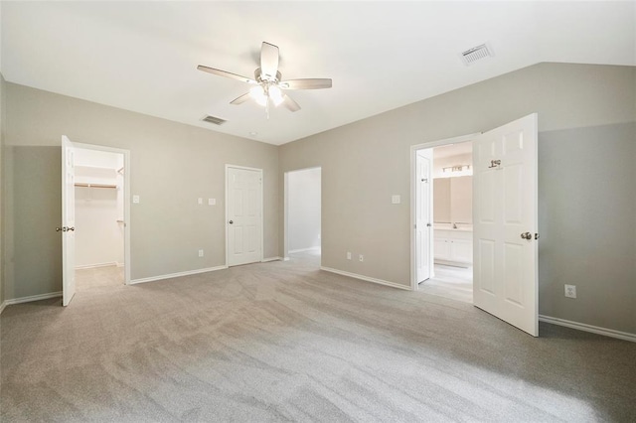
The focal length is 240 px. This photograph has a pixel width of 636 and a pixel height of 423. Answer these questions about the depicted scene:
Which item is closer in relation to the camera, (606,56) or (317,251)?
(606,56)

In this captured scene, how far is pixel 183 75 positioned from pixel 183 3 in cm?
114

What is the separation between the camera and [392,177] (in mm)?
3881

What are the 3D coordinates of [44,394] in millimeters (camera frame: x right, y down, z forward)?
(-1758, 1177, 1564)

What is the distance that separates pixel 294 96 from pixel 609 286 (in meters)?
3.99

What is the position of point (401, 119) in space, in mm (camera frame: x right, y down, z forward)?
(1291, -1413, 3746)

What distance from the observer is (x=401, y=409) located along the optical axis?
4.77 feet

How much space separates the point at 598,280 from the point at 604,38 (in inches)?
85.1

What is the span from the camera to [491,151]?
278 centimetres

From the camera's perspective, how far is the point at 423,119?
11.5 feet

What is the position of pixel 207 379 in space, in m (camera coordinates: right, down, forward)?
(-0.77, 1.18, 1.70)

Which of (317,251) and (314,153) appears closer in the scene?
(314,153)

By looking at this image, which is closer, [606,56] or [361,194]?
[606,56]

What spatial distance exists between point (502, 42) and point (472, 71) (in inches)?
20.0

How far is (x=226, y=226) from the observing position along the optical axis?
5.05 m

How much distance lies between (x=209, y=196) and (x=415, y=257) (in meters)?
3.94

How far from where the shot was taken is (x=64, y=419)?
1382 millimetres

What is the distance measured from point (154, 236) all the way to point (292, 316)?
3000mm

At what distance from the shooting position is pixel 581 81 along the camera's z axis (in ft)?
7.90

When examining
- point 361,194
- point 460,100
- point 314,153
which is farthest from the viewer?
point 314,153

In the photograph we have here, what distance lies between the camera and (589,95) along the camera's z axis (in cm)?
237

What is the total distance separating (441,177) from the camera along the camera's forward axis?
236 inches

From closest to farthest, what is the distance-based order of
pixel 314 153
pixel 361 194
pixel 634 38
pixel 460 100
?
pixel 634 38, pixel 460 100, pixel 361 194, pixel 314 153
